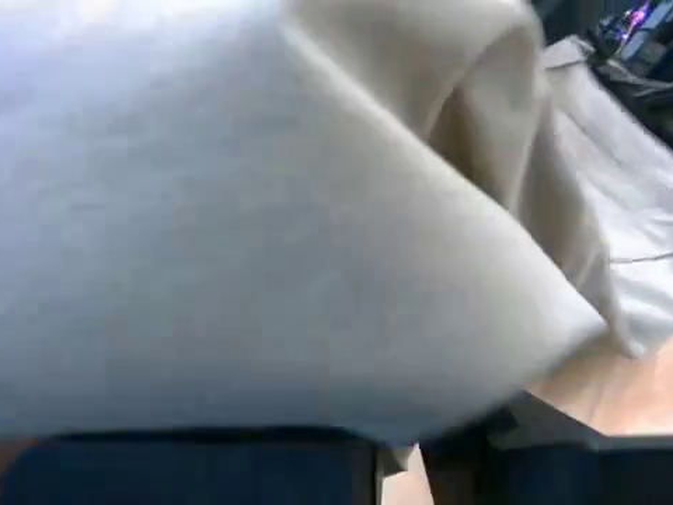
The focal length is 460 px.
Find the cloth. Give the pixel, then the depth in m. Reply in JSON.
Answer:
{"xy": [323, 211], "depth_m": 0.057}

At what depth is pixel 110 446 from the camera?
0.117 ft

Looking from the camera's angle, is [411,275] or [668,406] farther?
[668,406]

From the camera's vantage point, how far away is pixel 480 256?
0.061 meters

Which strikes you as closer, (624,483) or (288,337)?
(624,483)

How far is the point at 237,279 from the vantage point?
0.183 feet

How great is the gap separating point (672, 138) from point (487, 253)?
0.422 m

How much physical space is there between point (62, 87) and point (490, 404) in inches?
2.75

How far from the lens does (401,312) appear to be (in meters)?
0.058

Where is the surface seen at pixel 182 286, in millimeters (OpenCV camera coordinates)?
(-18, 4, 55)

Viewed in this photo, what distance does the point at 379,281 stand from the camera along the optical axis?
57 mm

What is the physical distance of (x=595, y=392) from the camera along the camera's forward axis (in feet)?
0.605

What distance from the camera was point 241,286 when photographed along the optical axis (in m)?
0.056

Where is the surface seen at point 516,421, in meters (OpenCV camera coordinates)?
(0.024, 0.022, 0.059)

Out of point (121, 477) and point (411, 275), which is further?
point (411, 275)

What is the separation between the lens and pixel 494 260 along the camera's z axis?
61 mm

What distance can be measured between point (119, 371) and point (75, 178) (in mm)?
24

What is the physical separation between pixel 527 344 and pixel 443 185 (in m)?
0.024
